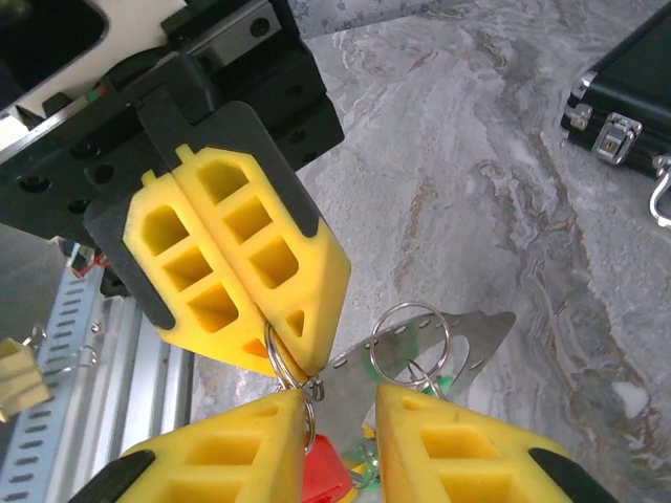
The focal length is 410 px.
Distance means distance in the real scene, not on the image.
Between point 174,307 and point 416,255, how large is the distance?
25.9 cm

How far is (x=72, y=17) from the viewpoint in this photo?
85 millimetres

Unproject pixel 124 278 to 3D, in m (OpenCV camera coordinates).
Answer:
(-0.054, 0.007, 0.103)

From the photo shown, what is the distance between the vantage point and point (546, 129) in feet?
1.29

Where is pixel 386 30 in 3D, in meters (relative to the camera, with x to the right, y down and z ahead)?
(0.066, -0.296, 0.544)

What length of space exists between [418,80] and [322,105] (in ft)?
1.22

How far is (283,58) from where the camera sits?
0.423 feet

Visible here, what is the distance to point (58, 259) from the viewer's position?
40.0 cm

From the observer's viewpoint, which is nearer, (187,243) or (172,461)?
(172,461)

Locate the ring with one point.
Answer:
(275, 357)

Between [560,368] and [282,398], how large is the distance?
0.25 m

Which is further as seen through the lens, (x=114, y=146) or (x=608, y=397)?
(x=608, y=397)

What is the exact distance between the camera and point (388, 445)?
7.5cm

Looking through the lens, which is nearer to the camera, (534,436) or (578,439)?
(534,436)

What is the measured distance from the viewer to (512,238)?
13.09 inches

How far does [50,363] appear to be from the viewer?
33.5 centimetres

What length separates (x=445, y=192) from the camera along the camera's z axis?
0.37 metres

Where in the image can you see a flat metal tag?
(461,333)

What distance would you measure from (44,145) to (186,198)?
0.130 ft
